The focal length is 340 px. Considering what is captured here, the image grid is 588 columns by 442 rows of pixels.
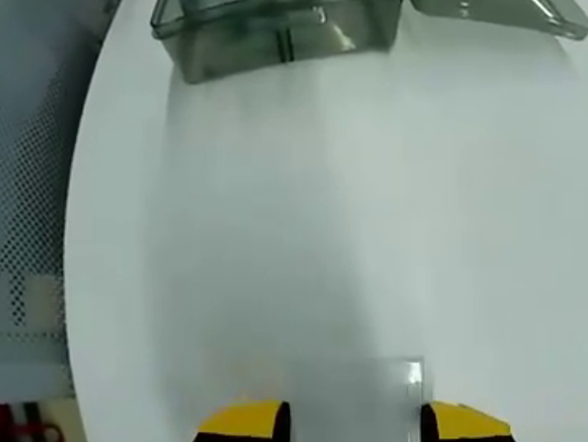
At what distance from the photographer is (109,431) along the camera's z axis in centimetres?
12.3

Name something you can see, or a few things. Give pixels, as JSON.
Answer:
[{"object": "small clear divider", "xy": [387, 415]}]

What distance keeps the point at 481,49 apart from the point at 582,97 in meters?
0.067

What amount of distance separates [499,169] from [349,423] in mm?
124

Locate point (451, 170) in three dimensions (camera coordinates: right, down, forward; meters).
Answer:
(0.066, -0.023, 0.134)

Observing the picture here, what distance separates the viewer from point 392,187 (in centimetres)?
13.6

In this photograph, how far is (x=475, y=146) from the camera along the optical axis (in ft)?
0.445

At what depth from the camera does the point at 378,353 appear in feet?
0.383

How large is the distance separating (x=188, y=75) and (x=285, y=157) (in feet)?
0.234

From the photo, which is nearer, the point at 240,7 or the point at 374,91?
the point at 240,7

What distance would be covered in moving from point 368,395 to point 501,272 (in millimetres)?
72

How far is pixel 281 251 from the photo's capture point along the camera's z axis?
13.5cm

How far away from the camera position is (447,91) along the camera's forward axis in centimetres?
14.7

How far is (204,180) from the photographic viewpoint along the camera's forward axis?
0.493 feet

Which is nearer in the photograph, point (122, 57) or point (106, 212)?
point (106, 212)

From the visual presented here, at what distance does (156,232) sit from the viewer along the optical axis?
0.147 meters

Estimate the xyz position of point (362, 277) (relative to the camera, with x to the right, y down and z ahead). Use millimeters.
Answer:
(25, 21, 126)

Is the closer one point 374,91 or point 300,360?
point 300,360
